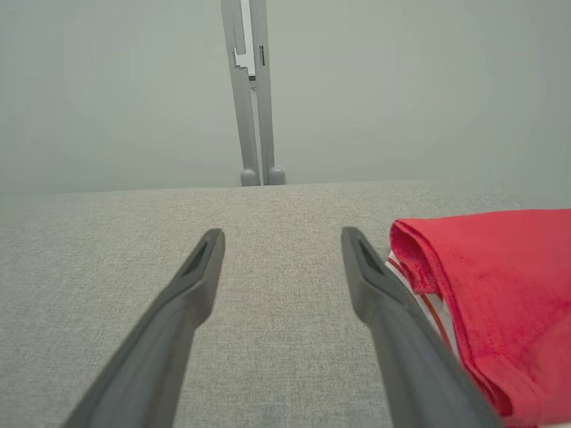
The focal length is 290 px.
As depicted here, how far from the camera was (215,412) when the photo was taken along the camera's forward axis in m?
0.173

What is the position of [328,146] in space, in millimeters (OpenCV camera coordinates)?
(100, -157, 685)

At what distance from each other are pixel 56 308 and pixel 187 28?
0.530 metres

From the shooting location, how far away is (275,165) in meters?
0.716

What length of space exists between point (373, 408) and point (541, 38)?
2.390 feet

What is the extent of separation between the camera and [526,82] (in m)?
0.598

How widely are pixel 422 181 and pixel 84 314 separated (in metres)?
0.423

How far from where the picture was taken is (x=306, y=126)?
0.658 metres

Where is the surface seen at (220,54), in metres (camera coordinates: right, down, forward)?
(-0.128, -0.316, 0.568)

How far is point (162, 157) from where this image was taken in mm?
688

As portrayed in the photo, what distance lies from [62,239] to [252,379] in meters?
0.266

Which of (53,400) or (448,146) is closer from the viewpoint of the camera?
(53,400)

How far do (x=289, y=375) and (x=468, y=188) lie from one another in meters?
0.347

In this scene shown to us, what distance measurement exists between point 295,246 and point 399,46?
49.7 cm

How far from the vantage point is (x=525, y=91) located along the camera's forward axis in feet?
1.993

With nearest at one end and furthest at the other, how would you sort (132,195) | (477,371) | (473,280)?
(477,371) < (473,280) < (132,195)

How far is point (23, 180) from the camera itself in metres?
0.706

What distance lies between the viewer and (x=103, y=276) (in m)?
0.258

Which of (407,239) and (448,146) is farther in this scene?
(448,146)

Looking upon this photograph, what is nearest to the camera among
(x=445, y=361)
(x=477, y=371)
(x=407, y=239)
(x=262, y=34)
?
(x=445, y=361)

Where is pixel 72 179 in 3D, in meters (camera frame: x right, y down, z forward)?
(-0.543, -0.087, 0.711)

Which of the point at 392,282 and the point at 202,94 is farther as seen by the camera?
the point at 202,94

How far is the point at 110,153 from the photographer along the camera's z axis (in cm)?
67.6
